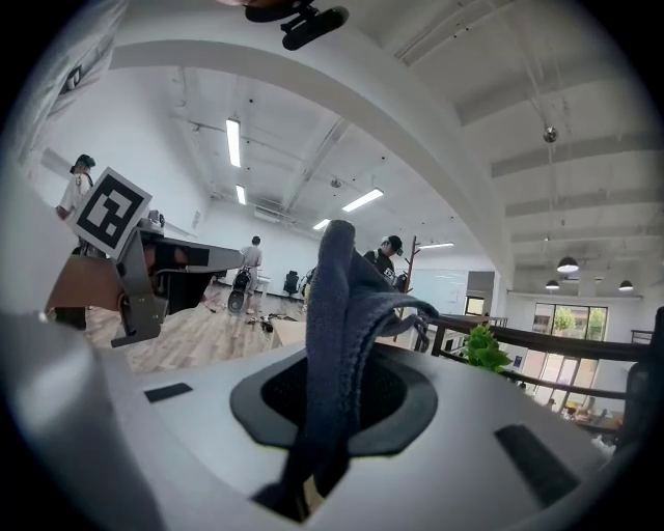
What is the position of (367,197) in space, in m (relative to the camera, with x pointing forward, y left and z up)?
(2.892, -0.615, 1.292)

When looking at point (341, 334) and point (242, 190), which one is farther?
point (242, 190)

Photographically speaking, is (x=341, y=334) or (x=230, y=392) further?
(x=341, y=334)

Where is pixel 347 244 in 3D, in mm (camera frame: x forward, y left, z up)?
(93, -7, 12)

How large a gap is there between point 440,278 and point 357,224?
3.534 m

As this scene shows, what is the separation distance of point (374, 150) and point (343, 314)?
3384 millimetres

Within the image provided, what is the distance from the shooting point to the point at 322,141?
2.397 metres

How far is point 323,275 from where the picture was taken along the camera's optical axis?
0.279 ft

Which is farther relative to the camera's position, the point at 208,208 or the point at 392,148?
the point at 208,208

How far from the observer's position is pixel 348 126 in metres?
1.958

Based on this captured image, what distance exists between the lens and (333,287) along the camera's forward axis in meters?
0.083

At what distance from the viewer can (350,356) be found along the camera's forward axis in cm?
7.4

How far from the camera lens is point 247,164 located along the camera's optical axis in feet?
10.403

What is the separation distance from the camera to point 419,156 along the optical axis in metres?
0.983

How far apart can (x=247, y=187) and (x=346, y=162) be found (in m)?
3.139

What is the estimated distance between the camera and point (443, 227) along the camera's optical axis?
4.689 meters

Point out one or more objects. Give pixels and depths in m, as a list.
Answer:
- cloth (341, 312): 0.080 m

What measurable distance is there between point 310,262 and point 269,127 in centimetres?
451.3
